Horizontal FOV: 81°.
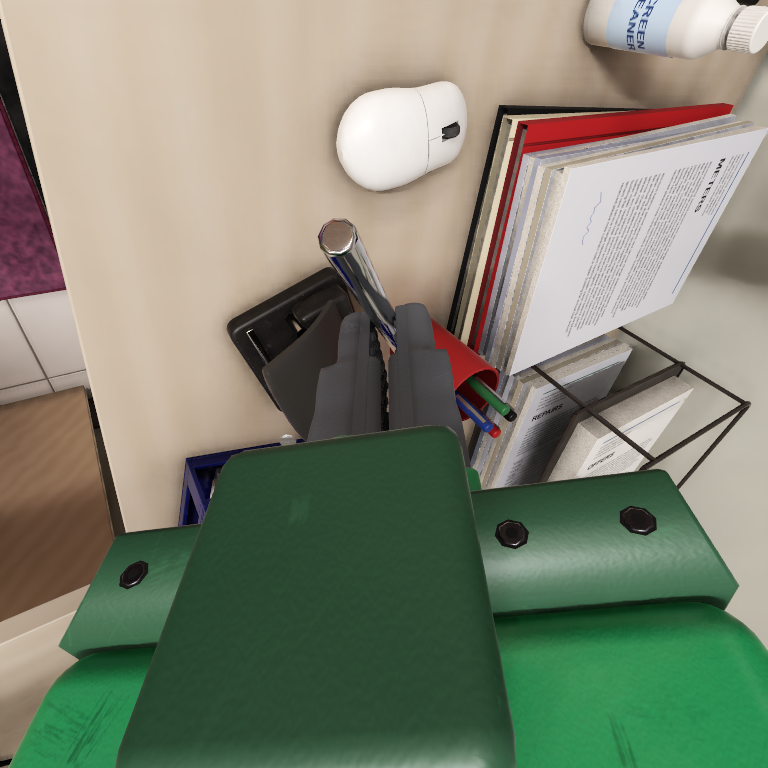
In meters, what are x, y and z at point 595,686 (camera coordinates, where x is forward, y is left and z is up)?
(0.049, -0.023, -0.033)

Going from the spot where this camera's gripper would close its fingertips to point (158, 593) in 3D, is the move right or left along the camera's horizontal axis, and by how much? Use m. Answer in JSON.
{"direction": "left", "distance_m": 0.038}

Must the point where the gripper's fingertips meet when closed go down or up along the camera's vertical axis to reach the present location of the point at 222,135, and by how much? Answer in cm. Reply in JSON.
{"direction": "up", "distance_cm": 14.0}

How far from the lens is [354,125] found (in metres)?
0.29

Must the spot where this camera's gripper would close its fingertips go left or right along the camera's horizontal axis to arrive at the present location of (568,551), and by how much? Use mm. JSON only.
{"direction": "right", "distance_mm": 23}

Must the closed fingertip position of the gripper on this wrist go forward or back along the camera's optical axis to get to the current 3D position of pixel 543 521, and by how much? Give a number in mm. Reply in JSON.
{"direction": "back", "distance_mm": 91}

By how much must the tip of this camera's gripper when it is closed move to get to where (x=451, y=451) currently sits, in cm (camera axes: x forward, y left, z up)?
(-10.5, -0.6, -2.3)

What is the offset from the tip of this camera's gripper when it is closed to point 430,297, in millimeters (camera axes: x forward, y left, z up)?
(311, -46, 75)

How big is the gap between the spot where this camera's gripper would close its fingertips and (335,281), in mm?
229

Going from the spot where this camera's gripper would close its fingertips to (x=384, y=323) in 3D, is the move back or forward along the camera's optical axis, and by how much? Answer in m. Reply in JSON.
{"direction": "back", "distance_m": 0.018}

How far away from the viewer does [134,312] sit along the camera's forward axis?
0.32 m

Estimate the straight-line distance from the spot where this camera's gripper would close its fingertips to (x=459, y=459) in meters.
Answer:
0.11

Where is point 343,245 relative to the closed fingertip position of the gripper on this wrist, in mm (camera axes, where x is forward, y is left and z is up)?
(-73, 10, 11)

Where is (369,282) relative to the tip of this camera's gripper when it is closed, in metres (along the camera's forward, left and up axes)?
(-0.054, 0.006, 0.009)

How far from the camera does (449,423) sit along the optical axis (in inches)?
3.94

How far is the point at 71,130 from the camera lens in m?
0.24

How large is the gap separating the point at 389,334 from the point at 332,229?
0.07 m

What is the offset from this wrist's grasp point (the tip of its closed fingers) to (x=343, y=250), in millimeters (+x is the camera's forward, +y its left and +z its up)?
(-73, 10, 10)
